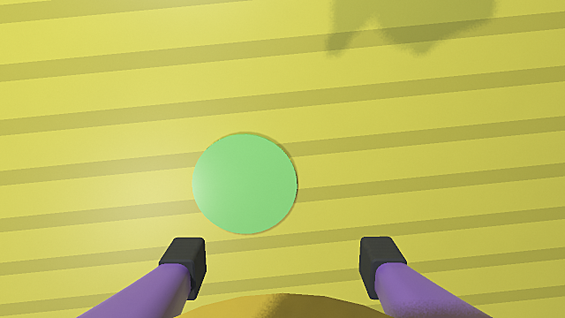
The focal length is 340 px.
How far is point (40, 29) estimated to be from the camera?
0.812 ft

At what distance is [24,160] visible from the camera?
0.27 metres

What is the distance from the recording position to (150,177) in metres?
0.28

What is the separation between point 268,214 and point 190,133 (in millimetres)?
91

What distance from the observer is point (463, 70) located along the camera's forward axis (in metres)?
0.27

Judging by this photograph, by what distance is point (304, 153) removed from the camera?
277 mm

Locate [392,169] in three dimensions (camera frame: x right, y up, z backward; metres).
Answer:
(0.091, -0.008, -0.283)

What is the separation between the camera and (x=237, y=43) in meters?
0.26

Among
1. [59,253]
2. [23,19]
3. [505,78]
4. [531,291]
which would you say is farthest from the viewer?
[531,291]

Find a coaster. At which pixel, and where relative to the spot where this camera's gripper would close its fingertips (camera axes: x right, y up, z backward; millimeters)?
(244, 183), offset (-31, 11, -168)

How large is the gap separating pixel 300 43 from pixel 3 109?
23.1cm

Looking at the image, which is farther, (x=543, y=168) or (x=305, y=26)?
(x=543, y=168)

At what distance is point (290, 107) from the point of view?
0.27 metres

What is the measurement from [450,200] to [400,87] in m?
0.11

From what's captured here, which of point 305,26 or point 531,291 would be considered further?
point 531,291

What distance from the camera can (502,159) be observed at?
0.933 feet

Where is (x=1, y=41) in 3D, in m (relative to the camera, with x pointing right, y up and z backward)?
(-0.204, 0.085, -0.249)

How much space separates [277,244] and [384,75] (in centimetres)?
16.4
